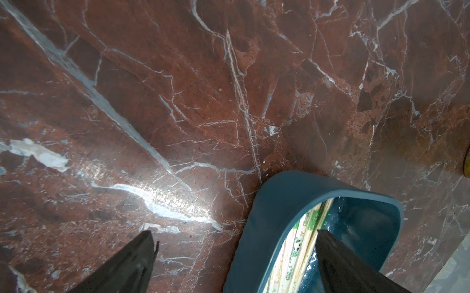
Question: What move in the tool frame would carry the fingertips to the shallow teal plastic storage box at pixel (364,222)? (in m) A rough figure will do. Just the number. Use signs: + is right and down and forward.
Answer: +0.16, +0.08, +0.08

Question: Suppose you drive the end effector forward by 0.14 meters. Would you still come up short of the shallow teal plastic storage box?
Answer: no

